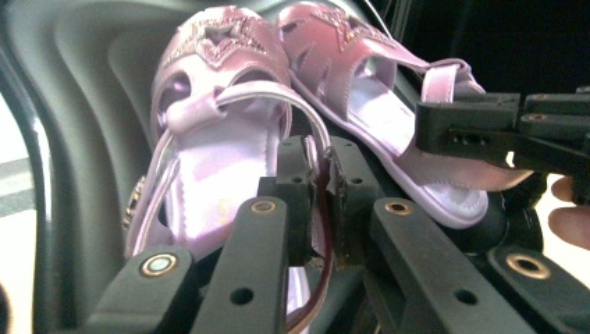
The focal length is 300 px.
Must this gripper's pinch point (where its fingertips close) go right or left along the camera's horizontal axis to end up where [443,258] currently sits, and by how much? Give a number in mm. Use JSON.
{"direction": "right", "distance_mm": 24}

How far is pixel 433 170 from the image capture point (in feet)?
0.529

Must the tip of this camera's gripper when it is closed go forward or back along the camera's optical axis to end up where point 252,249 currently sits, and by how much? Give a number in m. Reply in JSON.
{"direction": "back", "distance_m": 0.048}

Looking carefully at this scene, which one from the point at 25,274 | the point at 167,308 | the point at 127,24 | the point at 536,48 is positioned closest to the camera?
the point at 167,308

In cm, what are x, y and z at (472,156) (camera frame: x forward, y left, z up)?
(12.9, -7.7, 0.4)

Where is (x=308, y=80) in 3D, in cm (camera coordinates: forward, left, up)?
(18.6, -0.8, 5.4)

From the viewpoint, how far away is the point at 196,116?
0.098m

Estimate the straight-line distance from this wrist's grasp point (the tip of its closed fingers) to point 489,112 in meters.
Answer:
0.076

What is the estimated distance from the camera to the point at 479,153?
4.99 inches

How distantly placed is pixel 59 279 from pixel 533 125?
0.186 m

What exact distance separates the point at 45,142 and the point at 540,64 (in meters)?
1.268

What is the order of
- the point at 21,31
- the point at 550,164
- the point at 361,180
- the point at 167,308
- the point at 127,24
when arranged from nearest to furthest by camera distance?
the point at 167,308, the point at 361,180, the point at 550,164, the point at 21,31, the point at 127,24

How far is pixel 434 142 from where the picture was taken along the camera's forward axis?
13.5 centimetres

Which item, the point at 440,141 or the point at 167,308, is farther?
the point at 440,141

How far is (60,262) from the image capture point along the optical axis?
0.116 meters

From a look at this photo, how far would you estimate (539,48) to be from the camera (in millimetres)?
961

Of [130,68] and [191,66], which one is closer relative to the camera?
[191,66]

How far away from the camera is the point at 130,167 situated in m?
0.147

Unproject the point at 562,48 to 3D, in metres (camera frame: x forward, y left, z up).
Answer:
(0.908, -0.812, 0.360)

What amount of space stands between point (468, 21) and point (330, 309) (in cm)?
131.1

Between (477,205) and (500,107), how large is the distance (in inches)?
3.12

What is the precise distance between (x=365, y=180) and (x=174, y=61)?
88 millimetres

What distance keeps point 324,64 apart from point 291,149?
0.092 metres

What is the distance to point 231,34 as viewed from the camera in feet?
0.437

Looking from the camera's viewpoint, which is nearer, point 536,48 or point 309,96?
point 309,96

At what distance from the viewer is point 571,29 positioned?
886 mm

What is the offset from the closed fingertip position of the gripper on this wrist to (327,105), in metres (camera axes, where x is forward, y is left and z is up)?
(0.077, -0.015, 0.033)
